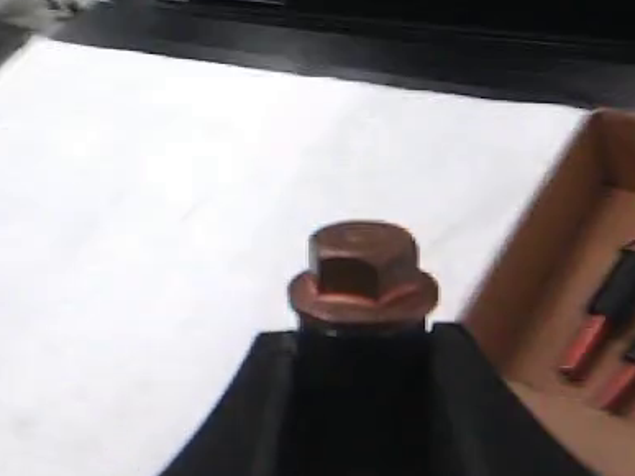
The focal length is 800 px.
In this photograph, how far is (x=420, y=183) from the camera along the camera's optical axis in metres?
0.453

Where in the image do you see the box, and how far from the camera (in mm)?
(530,258), 376 mm

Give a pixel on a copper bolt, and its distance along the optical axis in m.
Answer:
(365, 274), 0.097 m

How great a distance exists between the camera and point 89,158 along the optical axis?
56.8cm

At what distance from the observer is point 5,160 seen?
23.51 inches

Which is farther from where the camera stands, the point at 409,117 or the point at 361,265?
the point at 409,117

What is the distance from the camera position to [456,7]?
1.863 feet

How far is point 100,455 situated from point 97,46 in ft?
1.321

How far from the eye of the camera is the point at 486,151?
0.452m

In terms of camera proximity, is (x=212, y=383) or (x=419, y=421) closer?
(x=419, y=421)

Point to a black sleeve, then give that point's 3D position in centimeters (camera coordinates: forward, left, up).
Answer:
(358, 447), at (10.3, -0.5, -2.6)

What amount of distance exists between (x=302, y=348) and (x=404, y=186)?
359 mm

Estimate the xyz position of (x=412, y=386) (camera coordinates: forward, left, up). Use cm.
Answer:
(10.1, -1.2, -1.8)

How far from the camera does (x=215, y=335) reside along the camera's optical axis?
16.68 inches

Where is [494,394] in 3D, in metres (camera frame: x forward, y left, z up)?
(0.093, -0.020, -0.018)

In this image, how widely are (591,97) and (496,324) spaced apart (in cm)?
17.7

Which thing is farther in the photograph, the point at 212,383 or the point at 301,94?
the point at 301,94

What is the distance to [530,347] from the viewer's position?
361mm

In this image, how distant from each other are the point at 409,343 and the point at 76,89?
1.930ft

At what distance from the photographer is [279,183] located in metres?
0.490
